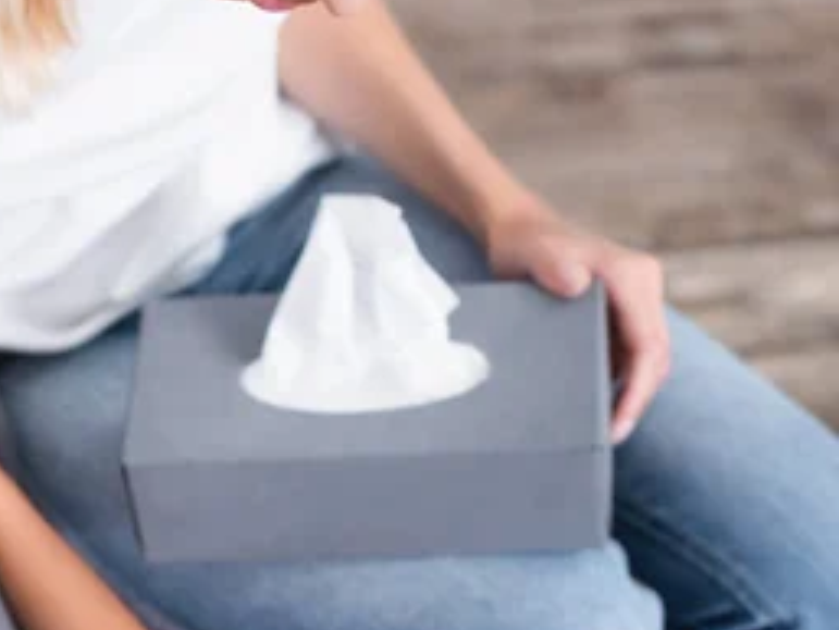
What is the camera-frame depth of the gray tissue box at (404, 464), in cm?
135.1
